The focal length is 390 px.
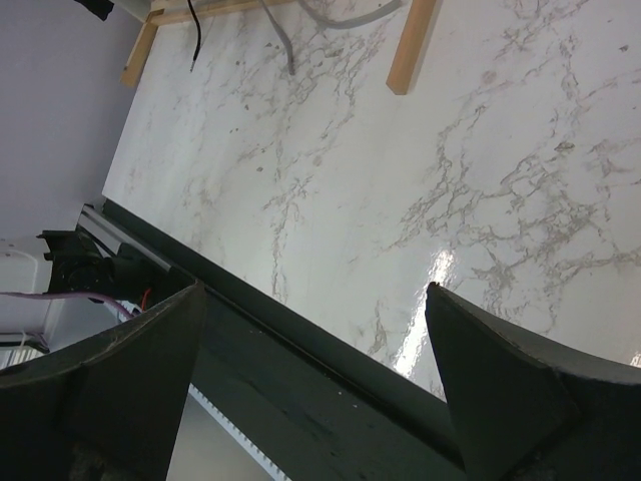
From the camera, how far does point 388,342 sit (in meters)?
0.369

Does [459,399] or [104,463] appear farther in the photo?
[459,399]

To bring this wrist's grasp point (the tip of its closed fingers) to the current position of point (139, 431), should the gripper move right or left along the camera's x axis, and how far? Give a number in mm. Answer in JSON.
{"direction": "left", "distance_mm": 42}

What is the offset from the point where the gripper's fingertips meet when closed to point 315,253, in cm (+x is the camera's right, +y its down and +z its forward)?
(-0.1, -0.8, 28.7)

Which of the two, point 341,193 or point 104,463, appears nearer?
point 104,463

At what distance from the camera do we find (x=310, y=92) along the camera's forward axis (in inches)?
18.99

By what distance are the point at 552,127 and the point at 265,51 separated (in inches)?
15.45

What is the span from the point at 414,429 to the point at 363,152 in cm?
27.5

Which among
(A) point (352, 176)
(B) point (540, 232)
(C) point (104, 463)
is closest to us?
(C) point (104, 463)

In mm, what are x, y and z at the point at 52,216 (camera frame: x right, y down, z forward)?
(-532, -49, 775)

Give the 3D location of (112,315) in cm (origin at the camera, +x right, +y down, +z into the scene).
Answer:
(-35.2, 12.6, 66.4)

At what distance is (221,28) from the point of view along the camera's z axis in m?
0.625

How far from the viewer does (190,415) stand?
50.5 cm

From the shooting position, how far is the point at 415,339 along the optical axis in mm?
353

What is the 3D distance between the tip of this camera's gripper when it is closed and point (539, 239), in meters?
0.239

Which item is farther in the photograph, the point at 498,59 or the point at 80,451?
the point at 498,59

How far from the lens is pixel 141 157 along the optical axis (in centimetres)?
70.5

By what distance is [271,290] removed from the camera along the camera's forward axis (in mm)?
466

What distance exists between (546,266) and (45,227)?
86.3 cm

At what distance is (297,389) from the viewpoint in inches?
16.28

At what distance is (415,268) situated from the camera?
0.365m

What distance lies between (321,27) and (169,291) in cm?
41.4

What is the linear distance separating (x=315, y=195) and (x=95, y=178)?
0.592m

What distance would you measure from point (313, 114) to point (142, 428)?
1.403ft

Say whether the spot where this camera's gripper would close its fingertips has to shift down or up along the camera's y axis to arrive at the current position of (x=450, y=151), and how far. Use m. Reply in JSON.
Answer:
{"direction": "up", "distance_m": 0.104}

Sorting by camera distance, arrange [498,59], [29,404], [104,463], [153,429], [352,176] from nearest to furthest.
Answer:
[29,404] → [104,463] → [153,429] → [498,59] → [352,176]

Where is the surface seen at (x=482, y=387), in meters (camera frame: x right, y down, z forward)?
(0.042, 0.037, 0.099)
